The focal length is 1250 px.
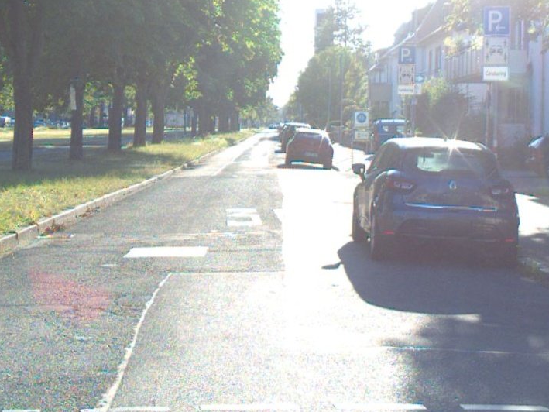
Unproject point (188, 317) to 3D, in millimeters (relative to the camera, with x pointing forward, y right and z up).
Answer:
(10840, -747, -911)

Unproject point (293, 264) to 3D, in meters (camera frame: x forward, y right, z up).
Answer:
(15.10, 0.22, -0.67)

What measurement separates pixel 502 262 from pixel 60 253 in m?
5.95

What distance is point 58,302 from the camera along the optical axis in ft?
39.5

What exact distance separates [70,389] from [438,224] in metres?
7.59

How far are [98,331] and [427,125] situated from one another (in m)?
45.9

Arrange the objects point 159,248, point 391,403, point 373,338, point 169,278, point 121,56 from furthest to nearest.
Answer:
point 121,56 → point 159,248 → point 169,278 → point 373,338 → point 391,403

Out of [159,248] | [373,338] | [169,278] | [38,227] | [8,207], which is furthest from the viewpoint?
[8,207]

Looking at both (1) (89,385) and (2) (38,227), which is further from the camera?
(2) (38,227)

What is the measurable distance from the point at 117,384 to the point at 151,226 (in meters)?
13.8

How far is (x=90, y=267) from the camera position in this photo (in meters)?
15.2

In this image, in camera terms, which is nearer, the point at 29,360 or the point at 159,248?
the point at 29,360

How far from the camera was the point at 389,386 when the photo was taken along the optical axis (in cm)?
808

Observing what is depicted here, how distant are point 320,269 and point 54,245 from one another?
549cm

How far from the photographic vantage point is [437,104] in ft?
165

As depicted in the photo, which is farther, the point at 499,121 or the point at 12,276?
the point at 499,121

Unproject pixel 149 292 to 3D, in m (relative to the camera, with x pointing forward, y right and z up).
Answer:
(12.77, -1.28, -0.84)

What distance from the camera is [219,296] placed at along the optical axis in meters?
12.3

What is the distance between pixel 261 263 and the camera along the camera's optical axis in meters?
15.3

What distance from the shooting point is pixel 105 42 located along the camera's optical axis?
1576 inches

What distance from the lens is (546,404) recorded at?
7.76 metres

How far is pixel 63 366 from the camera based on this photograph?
8704mm

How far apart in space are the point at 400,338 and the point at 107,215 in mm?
15416
